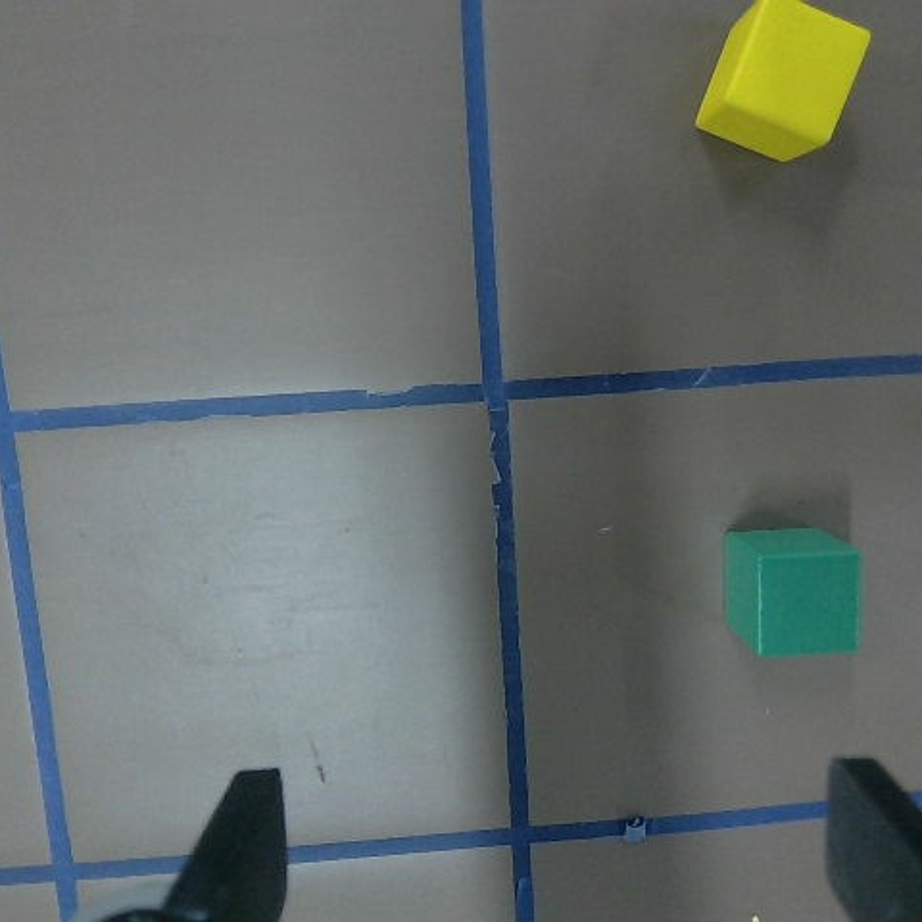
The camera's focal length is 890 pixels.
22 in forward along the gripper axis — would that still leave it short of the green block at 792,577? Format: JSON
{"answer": false}
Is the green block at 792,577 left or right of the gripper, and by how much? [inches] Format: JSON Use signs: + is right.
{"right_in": 5.2}
